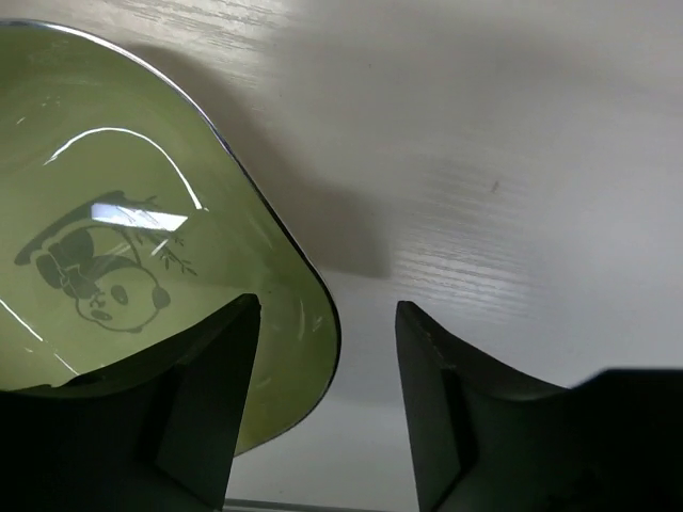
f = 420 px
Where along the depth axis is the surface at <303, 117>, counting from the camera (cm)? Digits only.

13.6

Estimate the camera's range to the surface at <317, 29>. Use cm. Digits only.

12.5

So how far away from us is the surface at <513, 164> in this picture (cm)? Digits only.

14.7

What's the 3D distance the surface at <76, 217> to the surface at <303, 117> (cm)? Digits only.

8.5

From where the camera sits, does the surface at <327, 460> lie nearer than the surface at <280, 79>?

No.

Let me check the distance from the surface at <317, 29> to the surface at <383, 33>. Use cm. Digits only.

2.0

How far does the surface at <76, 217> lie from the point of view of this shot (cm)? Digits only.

14.3

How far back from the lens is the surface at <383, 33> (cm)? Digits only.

12.7

